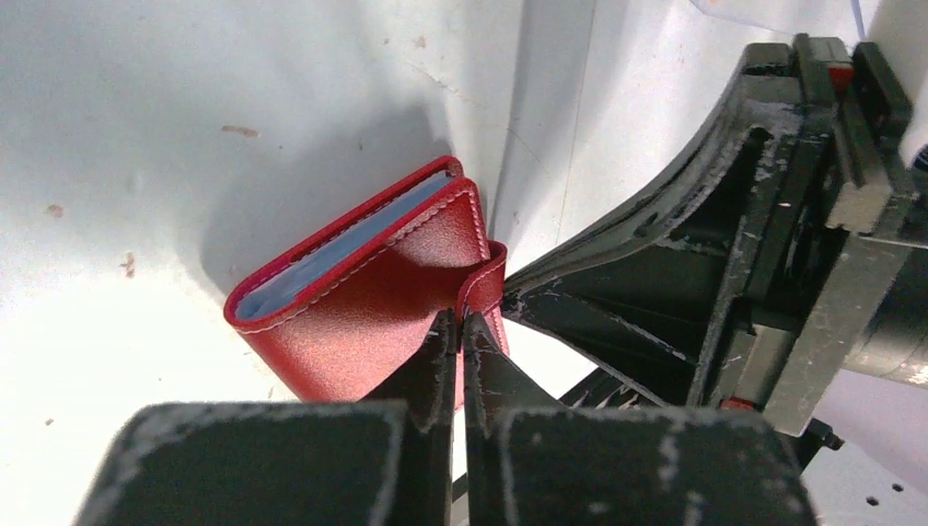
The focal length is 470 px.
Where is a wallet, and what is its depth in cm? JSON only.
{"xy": [333, 309], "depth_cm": 12.4}
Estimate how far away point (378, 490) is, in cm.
3.3
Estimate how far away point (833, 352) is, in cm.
10.6
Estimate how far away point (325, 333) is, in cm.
12.6
